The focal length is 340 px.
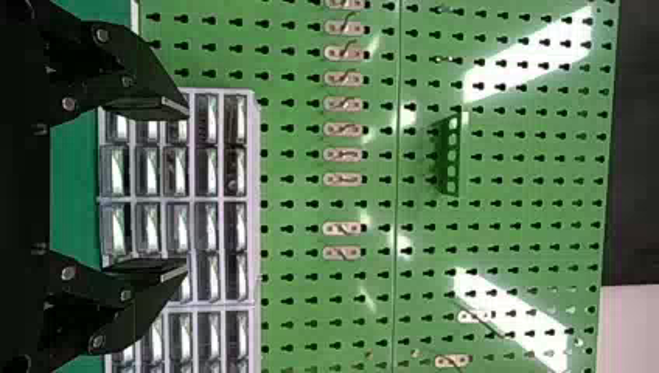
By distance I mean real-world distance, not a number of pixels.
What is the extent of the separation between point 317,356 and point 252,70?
0.654 m

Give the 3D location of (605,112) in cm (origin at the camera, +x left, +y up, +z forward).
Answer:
(-67.6, 19.0, 81.8)

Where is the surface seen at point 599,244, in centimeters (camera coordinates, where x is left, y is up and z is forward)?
(-66.9, -13.8, 82.9)

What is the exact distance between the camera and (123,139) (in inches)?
20.52

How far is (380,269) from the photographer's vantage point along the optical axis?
768 mm

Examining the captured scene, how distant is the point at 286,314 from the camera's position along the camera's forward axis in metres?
0.751

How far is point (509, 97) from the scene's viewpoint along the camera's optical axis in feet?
2.564

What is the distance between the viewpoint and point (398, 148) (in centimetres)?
75.7

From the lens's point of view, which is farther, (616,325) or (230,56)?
(616,325)

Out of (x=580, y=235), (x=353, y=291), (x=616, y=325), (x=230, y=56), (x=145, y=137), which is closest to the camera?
(x=145, y=137)

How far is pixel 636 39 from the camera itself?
0.881 m

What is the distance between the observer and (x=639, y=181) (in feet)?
3.064

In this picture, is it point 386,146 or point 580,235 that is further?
point 580,235

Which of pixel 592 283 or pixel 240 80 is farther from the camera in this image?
pixel 592 283

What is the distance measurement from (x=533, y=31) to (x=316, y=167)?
0.604 m

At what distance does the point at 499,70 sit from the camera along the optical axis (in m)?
0.776

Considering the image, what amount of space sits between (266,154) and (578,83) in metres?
0.763

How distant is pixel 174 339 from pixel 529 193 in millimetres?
812

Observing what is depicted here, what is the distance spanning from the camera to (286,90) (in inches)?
28.51

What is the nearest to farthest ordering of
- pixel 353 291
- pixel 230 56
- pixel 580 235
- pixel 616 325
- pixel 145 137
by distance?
pixel 145 137 < pixel 230 56 < pixel 353 291 < pixel 580 235 < pixel 616 325

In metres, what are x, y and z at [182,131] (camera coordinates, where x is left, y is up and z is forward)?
(0.235, 0.092, 0.530)

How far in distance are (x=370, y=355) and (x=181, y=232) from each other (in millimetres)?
521

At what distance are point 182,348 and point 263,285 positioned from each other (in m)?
0.223
